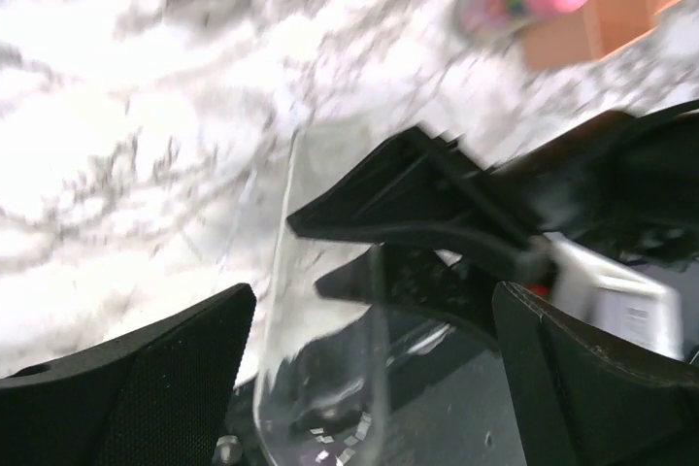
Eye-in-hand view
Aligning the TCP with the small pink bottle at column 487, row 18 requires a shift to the right.
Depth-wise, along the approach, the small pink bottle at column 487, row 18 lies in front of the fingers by 29.4 centimeters.
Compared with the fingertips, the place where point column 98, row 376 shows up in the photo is lower.
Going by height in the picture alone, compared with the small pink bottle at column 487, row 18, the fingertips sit lower.
